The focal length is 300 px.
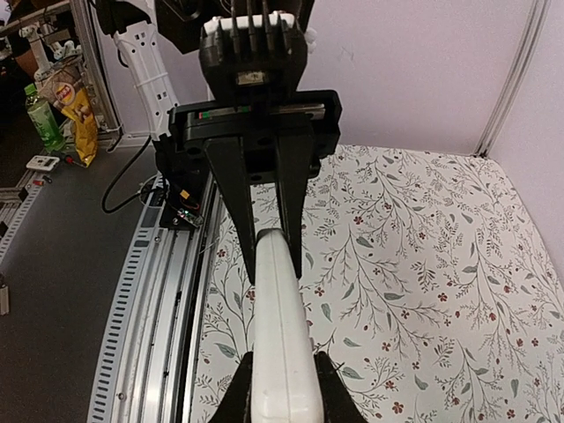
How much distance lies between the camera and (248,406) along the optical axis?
62 millimetres

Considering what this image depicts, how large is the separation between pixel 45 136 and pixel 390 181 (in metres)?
0.90

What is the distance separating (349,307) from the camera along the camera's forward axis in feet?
1.41

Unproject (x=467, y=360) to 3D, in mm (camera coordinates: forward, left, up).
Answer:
(360, -281, -231)

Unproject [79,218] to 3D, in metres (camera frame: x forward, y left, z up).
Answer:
(0.526, 0.422, -0.019)

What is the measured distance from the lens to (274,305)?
0.09 metres

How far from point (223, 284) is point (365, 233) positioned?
259 millimetres

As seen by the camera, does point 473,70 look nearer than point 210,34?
No

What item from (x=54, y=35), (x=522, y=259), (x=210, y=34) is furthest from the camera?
(x=54, y=35)

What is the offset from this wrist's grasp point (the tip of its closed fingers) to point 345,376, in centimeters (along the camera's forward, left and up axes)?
(26.5, -8.4, -17.4)

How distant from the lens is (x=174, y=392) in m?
0.34

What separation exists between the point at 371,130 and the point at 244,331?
57.2 cm

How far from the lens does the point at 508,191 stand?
1.994ft

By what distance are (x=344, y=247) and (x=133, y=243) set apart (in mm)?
372

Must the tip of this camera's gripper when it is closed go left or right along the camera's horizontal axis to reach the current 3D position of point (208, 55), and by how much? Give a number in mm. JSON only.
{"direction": "left", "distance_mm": 25}

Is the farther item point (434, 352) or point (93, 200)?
point (93, 200)

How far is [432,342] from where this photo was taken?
0.39 meters

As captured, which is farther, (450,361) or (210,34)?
(450,361)

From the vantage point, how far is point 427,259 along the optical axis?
48.4 centimetres

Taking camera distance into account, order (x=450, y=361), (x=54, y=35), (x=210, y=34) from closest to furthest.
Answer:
(x=210, y=34), (x=450, y=361), (x=54, y=35)

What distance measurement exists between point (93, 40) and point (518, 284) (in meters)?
1.01

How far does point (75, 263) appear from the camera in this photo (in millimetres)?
457

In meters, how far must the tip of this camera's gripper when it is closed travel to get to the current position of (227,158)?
0.10

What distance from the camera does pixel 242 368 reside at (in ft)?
0.26

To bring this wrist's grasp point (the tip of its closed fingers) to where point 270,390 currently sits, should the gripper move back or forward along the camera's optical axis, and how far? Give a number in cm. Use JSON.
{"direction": "back", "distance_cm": 3.4}

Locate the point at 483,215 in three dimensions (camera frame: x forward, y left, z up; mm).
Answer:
(554, -434, -13)
